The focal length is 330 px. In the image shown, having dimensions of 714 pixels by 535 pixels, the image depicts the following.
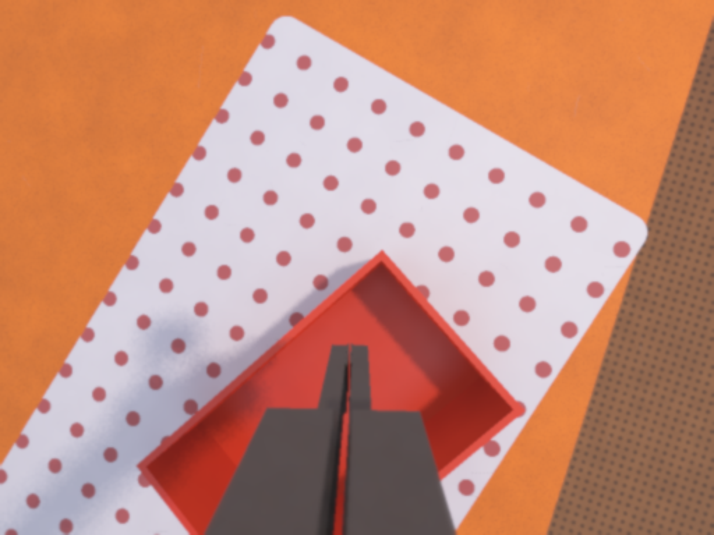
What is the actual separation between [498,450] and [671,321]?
992 millimetres

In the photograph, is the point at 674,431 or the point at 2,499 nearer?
the point at 2,499

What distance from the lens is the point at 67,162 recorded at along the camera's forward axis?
32.9 centimetres

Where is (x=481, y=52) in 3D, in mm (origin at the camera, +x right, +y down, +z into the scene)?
(114, -196, 301)

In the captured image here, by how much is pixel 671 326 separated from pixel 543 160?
0.994 m

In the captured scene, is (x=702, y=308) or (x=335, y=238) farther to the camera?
(x=702, y=308)

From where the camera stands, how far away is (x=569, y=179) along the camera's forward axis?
292 millimetres

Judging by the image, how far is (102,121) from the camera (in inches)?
12.88

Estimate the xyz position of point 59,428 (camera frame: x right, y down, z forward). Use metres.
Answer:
(-0.291, 0.157, 0.323)

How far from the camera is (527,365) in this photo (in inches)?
11.47

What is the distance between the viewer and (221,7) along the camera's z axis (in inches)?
12.62

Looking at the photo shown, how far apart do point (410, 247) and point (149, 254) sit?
9.84 inches

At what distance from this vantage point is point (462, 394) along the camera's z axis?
0.287 meters

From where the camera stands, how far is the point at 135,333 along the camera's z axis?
0.319 m

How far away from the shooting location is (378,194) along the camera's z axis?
0.304 meters

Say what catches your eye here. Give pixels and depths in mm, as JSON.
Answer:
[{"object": "bin", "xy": [296, 379], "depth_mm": 303}]

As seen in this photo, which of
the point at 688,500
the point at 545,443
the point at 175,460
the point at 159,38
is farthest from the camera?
the point at 688,500

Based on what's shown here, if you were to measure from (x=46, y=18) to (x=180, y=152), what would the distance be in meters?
0.200
